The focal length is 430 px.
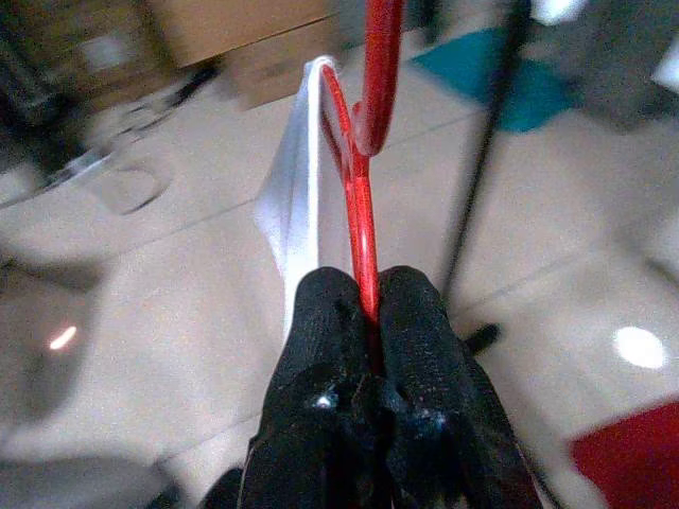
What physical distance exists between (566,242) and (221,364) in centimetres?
82.2

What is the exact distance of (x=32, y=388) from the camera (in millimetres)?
920

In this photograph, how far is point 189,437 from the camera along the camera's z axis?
0.834 m

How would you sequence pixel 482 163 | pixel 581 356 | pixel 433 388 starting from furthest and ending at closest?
pixel 581 356
pixel 482 163
pixel 433 388

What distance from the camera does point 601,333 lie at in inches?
34.53

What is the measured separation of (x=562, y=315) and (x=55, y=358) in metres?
1.123

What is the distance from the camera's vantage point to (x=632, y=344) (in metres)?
0.862

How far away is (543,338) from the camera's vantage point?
0.878 metres

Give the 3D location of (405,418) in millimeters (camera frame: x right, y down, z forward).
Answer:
(9, 24, 60)

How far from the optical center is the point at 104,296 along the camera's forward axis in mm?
1030

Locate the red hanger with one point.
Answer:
[361,159]

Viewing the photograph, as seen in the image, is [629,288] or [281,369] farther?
[629,288]

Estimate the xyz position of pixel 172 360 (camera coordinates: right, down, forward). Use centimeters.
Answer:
(-36.8, 24.1, 92.0)

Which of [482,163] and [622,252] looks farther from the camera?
[622,252]

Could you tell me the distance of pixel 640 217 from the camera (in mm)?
999

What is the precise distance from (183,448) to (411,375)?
0.905 m

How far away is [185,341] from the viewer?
3.078 ft

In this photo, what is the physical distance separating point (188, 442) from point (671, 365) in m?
0.968
